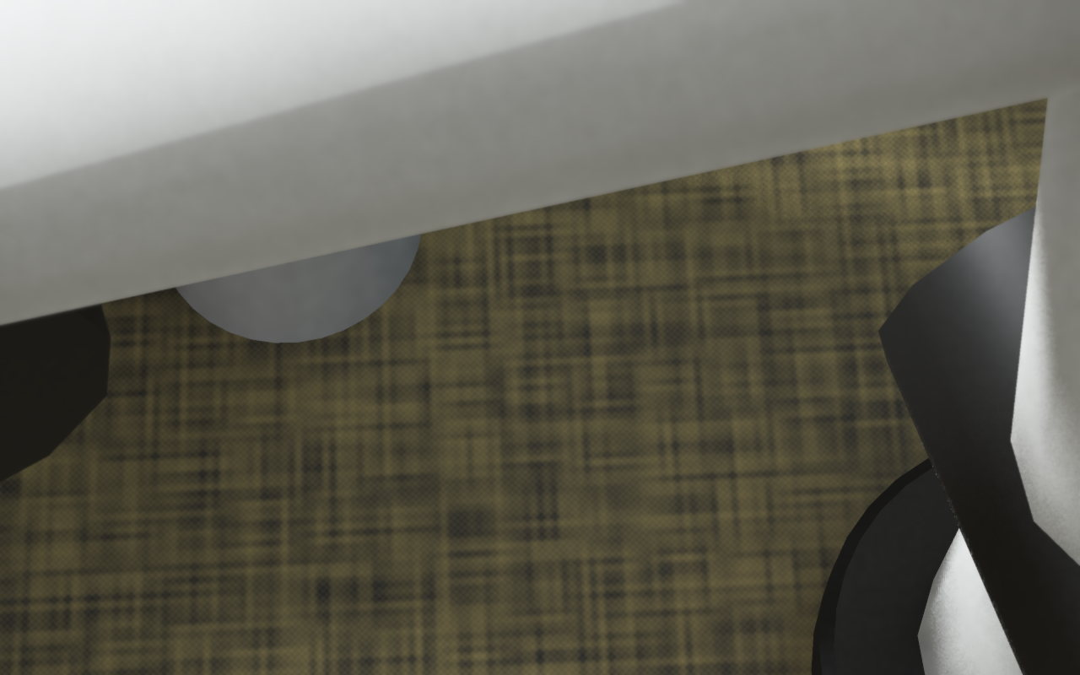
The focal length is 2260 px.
In camera coordinates, pixel (666, 458) has a depth of 29 inches.
Along the camera's viewing axis, pixel (861, 632) is 26 inches out.
distance from pixel (942, 561) to pixel (308, 283) is roughly 8 inches
